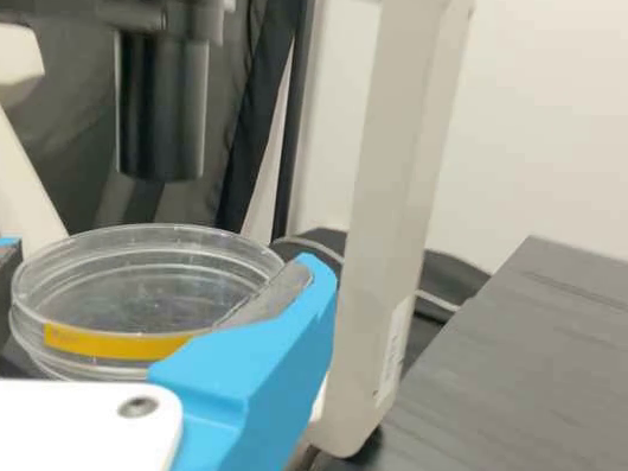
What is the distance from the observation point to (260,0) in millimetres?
1018

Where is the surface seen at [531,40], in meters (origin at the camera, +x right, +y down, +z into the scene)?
(0.327, -0.292, 0.804)

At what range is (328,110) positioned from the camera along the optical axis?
1046mm

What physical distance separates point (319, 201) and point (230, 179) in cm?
21.1

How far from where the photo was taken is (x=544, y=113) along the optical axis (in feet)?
2.678

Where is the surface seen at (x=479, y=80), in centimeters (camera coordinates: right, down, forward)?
(26.4, -24.8, 85.3)

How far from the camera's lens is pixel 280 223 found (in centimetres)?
115.2

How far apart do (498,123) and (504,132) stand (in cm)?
1.6

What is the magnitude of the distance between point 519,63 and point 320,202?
0.466 metres

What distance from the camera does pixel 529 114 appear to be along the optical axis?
2.711 feet

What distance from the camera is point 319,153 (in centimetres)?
108.5

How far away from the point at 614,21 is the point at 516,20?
0.434ft

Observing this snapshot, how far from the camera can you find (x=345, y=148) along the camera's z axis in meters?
1.058

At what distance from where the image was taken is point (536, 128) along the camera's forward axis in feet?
2.710
